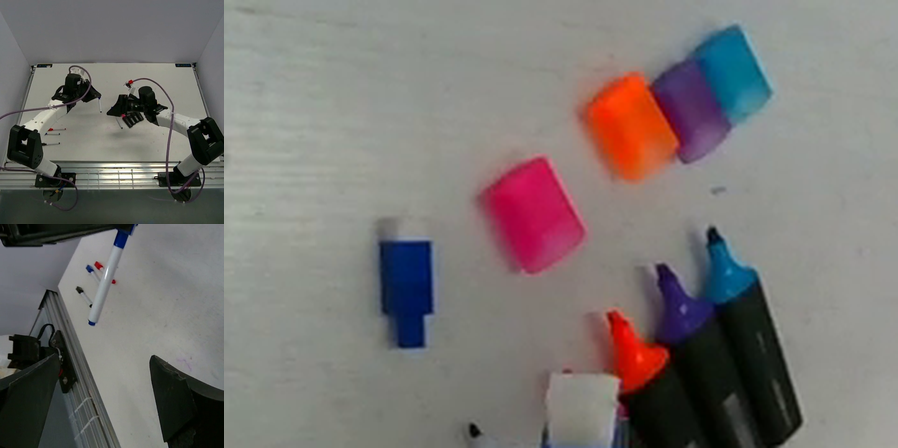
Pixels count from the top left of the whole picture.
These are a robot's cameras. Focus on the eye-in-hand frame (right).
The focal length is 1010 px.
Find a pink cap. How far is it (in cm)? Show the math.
Location: (532, 216)
Edges: (508, 170), (554, 262)
Size in the image = sqrt((554 - 508)^2 + (262 - 170)^2) = 103 px
Physical size: about 3.3 cm
Depth = focal length * physical size / size in the image = 1010 * 3.3 / 103 = 32.4 cm
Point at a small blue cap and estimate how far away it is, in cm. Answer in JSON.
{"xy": [407, 277], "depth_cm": 30.4}
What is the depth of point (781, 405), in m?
0.417
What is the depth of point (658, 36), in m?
0.376
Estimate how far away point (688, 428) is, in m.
0.383
